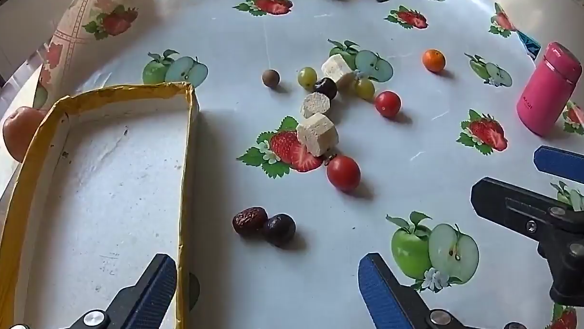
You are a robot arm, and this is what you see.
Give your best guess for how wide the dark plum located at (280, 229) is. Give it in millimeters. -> The dark plum located at (280, 229): about 25 millimeters.
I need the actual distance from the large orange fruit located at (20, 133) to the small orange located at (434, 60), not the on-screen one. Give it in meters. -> Estimated: 0.56 meters.
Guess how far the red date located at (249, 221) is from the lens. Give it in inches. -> 9 inches from the camera.
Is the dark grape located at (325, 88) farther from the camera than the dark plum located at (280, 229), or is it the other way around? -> The dark grape.
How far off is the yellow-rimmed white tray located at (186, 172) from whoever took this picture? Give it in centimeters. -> It's about 24 centimeters away.
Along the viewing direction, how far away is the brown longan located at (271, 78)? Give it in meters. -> The camera is 0.34 meters from the brown longan located at (271, 78).
